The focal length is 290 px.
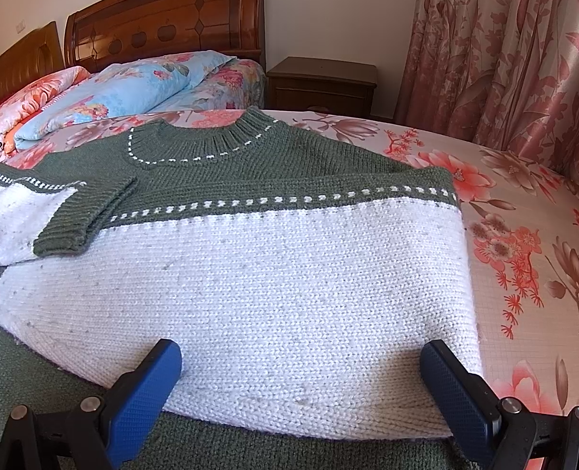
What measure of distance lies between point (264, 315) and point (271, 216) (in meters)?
0.06

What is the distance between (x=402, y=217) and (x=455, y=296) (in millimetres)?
52

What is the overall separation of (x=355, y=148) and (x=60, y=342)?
230 millimetres

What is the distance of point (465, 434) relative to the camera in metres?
0.06

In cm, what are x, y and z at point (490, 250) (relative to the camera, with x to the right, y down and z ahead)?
(13.7, 0.8, 16.7)

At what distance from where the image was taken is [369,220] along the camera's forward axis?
150mm

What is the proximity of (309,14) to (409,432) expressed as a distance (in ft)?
5.31

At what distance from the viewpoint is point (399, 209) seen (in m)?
0.15

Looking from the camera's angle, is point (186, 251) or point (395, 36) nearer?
point (186, 251)

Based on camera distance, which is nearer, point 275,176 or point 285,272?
point 285,272

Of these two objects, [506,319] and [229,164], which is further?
[229,164]

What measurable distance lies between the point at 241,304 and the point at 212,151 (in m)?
0.14

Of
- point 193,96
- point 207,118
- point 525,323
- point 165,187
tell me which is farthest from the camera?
point 193,96

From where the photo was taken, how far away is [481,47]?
40.4 centimetres

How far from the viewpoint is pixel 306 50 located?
1.33 meters

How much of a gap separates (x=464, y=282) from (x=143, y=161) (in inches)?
9.85

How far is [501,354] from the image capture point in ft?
0.38

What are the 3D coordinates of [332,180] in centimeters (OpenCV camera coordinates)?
(2.6, -3.4, 17.9)

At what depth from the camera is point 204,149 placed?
0.22 meters

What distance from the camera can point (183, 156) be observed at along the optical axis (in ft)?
0.72

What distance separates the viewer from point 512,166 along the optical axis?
249 millimetres

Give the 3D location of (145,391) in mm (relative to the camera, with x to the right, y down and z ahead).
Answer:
(-45, 47, 73)

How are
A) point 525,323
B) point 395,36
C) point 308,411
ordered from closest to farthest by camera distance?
point 308,411, point 525,323, point 395,36
